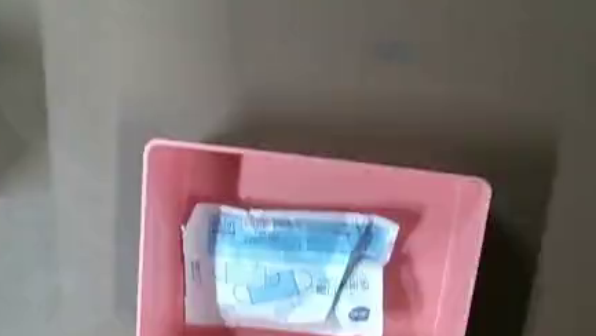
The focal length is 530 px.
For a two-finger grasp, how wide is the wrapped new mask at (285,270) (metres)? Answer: About 0.14 metres
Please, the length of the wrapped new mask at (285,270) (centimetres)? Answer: About 22 centimetres
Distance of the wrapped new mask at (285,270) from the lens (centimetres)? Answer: About 59 centimetres
